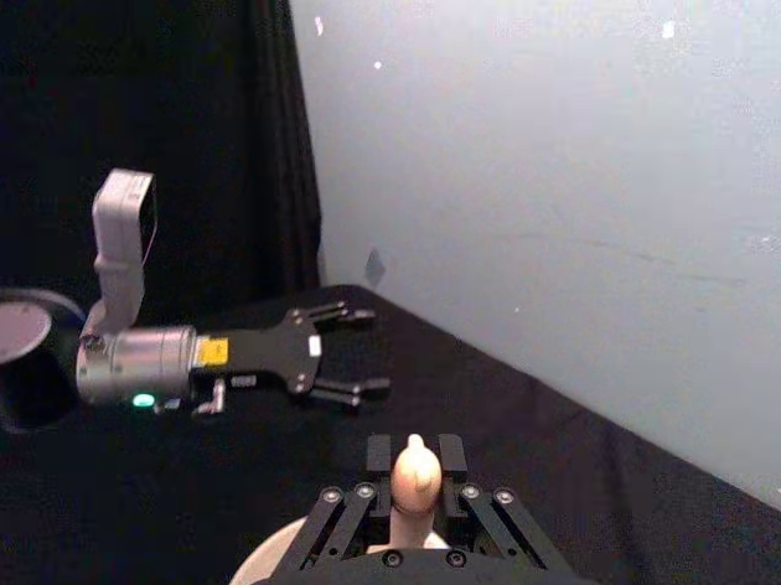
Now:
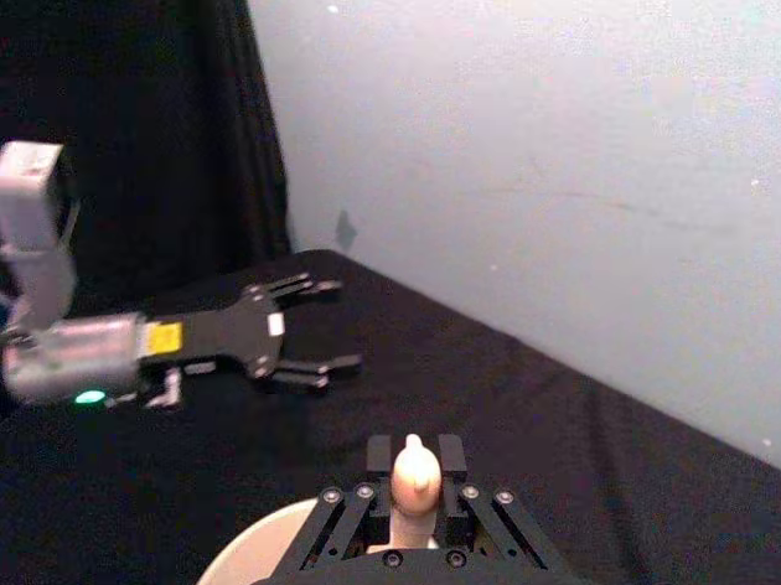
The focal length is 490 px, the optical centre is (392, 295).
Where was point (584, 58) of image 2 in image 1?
[609, 121]
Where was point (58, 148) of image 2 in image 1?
[151, 177]
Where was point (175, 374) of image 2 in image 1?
[221, 385]
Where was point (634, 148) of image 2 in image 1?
[653, 203]
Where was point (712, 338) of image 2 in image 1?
[726, 385]
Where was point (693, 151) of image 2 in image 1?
[708, 209]
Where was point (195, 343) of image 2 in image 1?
[240, 358]
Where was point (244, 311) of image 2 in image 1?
[286, 332]
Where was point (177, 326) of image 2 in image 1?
[225, 341]
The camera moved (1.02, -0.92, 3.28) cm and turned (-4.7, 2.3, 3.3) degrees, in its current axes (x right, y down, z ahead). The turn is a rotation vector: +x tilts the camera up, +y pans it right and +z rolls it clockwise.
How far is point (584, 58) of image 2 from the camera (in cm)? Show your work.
Match in image 1: (609, 121)
Lens distortion: small
With the camera's turn undone = (609, 121) rotated by (4.7, -2.3, -3.3) degrees = (581, 66)
Shift in y = 66 - 58 = 8 px, too small to triangulate
Depth ≈ 39.6 cm
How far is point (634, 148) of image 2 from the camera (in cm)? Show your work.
Match in image 1: (653, 203)
Lens distortion: small
With the camera's turn undone = (653, 203) rotated by (4.7, -2.3, -3.3) degrees = (626, 149)
Shift in x = 626 - 634 = -8 px, too small to triangulate
Depth ≈ 38.7 cm
